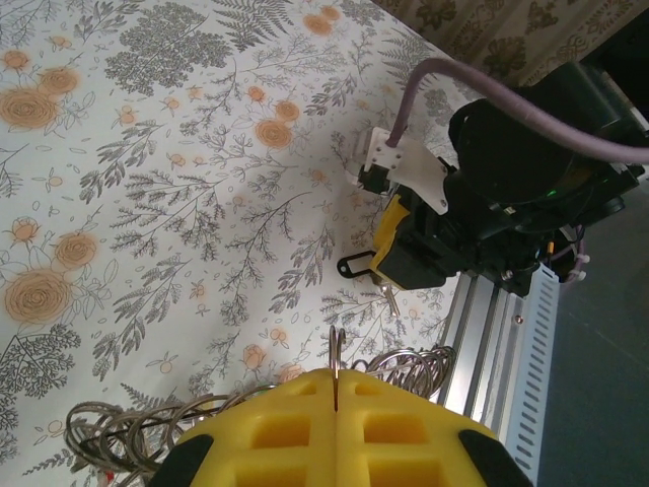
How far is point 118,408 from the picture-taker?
26.8 centimetres

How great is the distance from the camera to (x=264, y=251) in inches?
14.31

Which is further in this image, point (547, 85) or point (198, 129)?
point (198, 129)

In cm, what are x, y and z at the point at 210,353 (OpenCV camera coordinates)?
(-9.2, 8.5, 30.8)

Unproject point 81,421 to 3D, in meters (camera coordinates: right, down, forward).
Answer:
(-0.161, 0.116, 0.256)

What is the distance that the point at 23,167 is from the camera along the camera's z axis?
31.8 centimetres

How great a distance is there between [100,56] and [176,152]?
0.131 meters

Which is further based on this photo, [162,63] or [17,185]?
[162,63]

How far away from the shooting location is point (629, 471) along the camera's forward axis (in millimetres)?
403

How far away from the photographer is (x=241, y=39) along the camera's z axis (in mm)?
474

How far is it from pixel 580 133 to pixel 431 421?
151mm

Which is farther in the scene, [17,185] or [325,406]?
[17,185]

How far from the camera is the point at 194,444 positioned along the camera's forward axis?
0.061 metres

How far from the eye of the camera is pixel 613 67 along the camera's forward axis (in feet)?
0.726

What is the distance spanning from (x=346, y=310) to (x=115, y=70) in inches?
12.94

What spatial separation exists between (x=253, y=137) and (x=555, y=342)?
15.96 inches

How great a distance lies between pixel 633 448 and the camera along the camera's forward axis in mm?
417
